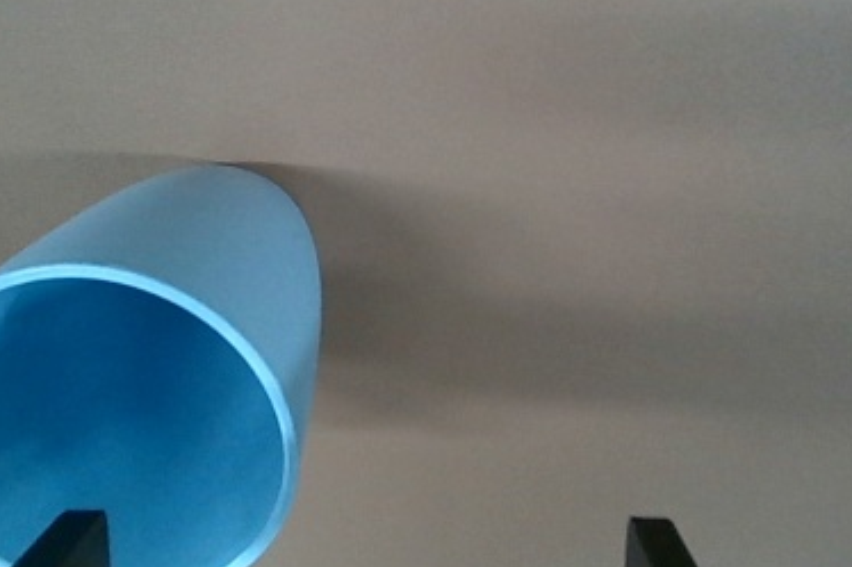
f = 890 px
What left/right and up/down correction puts the cup at [133, 395] dead ahead of the jaws in millimetres? A rough figure will do. Leave out the unit. Count right and down as positive.
=> (-69, -4)
From the tips of the fingers, how far forward along the approach axis is the cup at [133, 395] in millimetres? A rough figure will do. Leave out the unit.
=> 72
